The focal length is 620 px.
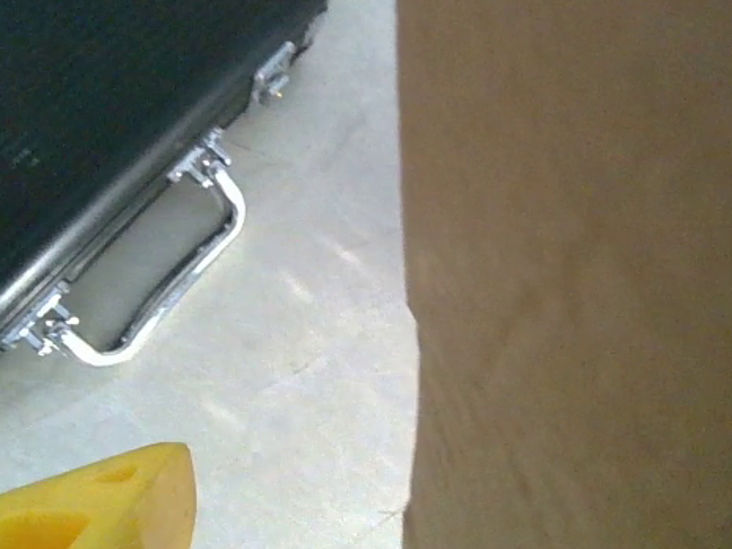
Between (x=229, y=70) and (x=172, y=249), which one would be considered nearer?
(x=229, y=70)

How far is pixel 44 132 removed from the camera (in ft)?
0.721

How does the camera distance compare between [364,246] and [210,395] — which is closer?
[210,395]

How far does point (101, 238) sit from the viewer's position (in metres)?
0.244

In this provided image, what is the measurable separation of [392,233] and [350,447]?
11.0 cm

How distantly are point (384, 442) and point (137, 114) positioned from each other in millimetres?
186

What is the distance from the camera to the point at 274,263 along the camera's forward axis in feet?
0.997

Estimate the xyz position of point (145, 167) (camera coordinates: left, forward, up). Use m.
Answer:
(0.086, 0.237, 0.042)

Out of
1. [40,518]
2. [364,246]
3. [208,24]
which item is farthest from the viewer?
[364,246]

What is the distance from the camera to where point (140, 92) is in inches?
9.18

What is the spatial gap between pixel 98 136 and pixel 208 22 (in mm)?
67

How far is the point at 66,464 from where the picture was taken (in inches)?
10.25

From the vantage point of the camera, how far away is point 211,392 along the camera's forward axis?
283mm

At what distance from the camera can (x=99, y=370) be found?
0.271 metres

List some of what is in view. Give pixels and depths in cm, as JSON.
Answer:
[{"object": "black case", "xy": [22, 85], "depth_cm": 22.1}]

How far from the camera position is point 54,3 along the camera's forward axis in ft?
0.754

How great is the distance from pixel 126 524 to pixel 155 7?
0.750 feet

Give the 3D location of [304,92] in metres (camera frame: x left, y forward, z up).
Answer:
(0.033, 0.327, 0.098)
